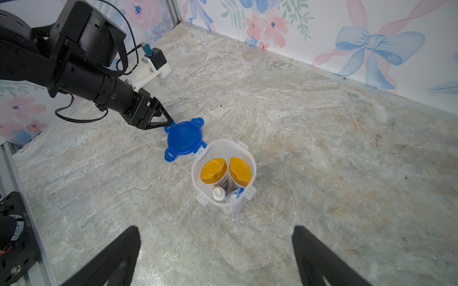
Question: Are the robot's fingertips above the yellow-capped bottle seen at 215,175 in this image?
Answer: no

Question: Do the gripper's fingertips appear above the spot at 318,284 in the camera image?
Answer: yes

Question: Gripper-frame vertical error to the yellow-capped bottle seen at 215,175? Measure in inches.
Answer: 2.0 in down

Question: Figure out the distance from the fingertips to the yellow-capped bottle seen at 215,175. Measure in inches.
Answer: approx. 5.2 in

